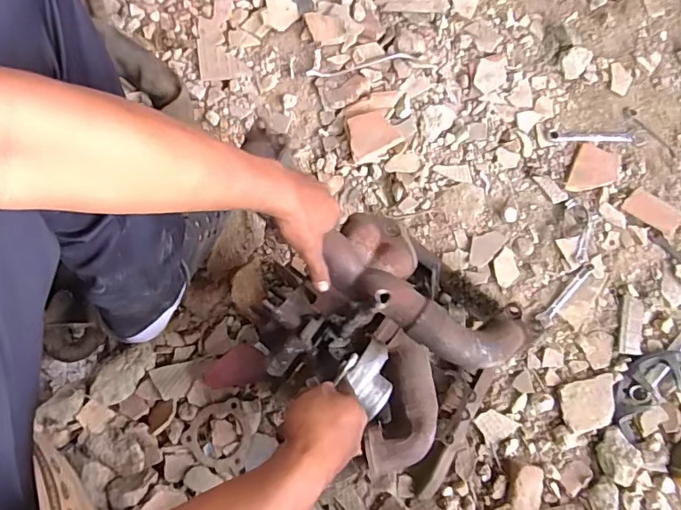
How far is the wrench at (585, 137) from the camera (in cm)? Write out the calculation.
Edge pixels: (546, 136), (636, 137)
Real span across the view ≈ 14.8 cm
Span in the image = √((636 − 546)² + (137 − 136)²) = 90 px
Focal length ≈ 500 px
Depth = focal length × real span ÷ span in the image = 500 × 14.8 ÷ 90 = 82.2 cm
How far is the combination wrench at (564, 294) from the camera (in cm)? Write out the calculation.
Edge pixels: (593, 266), (539, 324)
Real span across the view ≈ 11.8 cm
Span in the image = √((593 − 539)² + (324 − 266)²) = 79 px
Depth = focal length × real span ÷ span in the image = 500 × 11.8 ÷ 79 = 74.7 cm
